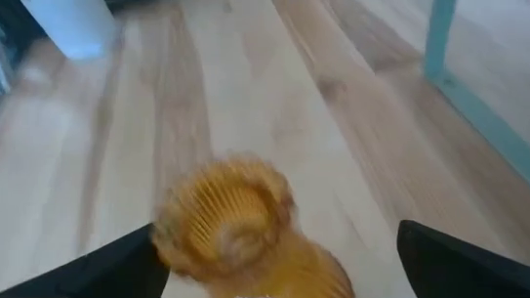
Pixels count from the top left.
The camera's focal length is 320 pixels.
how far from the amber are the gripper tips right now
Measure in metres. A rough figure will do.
about 0.02 metres

